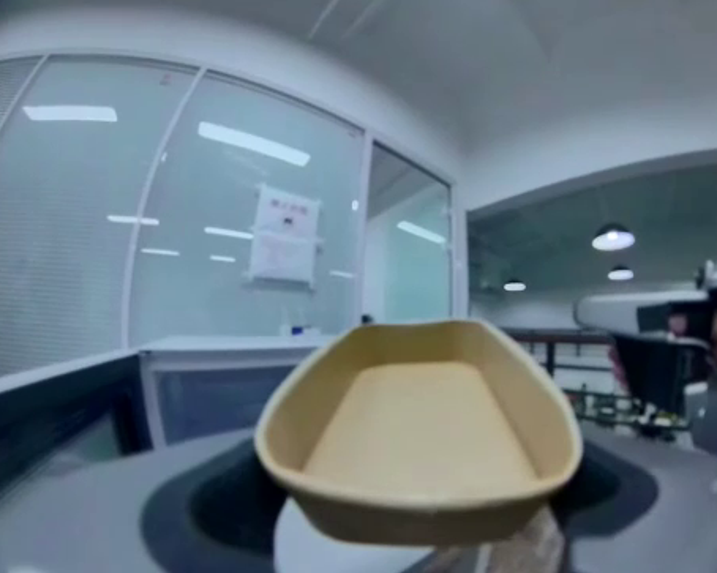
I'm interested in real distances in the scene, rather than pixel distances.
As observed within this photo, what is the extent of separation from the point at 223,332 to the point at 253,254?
1.222 ft

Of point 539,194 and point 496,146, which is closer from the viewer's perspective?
point 539,194

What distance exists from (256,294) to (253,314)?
0.095 meters

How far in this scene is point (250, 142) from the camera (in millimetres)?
1148

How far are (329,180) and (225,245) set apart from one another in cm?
66.5

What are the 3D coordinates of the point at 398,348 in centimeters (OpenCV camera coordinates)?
(2.8, 4.4, 16.3)

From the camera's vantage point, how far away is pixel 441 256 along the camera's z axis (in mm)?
1930

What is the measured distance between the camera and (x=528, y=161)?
1.526 meters

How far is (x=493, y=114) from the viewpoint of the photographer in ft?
6.087

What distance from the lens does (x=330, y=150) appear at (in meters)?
1.379

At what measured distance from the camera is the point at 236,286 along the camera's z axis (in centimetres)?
107.3

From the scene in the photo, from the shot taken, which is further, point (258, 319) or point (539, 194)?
point (539, 194)

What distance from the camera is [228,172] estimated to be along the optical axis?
1.090 m

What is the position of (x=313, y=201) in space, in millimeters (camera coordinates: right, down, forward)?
(-252, -461, 1295)

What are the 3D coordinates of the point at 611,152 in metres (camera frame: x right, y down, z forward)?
(1.642, -1.009, 0.951)

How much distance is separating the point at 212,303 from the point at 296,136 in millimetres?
984

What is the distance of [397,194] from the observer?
177.2cm

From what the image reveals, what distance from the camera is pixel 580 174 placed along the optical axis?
1.158 meters

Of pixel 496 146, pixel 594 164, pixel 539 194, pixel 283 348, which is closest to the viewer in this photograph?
pixel 283 348

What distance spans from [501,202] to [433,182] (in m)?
0.616

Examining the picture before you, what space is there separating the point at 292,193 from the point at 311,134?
0.415 m

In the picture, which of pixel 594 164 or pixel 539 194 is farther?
pixel 539 194

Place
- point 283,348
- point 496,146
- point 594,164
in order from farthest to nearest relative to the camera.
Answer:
point 496,146 > point 594,164 > point 283,348
